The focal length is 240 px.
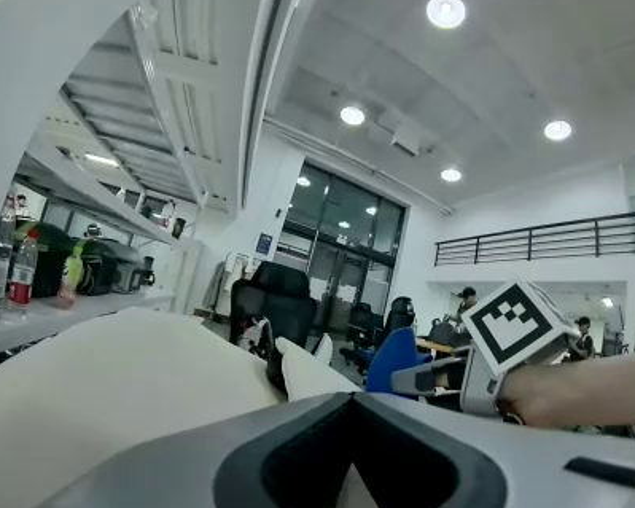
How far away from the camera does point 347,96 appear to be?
527.1 cm

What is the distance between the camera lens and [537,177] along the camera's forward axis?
4.636 metres

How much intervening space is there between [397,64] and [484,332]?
5.766 meters

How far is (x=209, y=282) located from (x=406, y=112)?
5.950 metres

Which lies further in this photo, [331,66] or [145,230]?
[331,66]

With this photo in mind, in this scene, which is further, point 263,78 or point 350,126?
point 350,126

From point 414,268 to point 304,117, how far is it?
198.48 inches

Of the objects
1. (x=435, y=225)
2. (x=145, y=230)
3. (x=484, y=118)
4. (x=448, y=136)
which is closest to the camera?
(x=145, y=230)

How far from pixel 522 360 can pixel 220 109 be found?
2.546 m

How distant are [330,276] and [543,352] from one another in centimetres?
612.0

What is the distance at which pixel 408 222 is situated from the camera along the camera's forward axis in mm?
6674

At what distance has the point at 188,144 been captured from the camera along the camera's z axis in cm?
315.4

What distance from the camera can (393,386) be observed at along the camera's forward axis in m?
0.243

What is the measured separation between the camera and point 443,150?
5666 mm

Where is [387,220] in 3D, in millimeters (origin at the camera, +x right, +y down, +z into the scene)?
(2050, -1016, 6902)

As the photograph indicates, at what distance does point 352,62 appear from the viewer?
442.9 cm

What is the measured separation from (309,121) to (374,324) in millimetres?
5179

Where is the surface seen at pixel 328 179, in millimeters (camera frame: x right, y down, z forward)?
(283, -2065, 6535)

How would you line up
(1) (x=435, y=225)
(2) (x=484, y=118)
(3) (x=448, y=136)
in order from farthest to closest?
1. (1) (x=435, y=225)
2. (3) (x=448, y=136)
3. (2) (x=484, y=118)

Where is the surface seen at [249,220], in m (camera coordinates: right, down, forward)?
(-1.563, -0.771, 5.481)

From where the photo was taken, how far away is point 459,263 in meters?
5.923

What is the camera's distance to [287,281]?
1426 millimetres

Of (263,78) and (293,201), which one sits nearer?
(263,78)
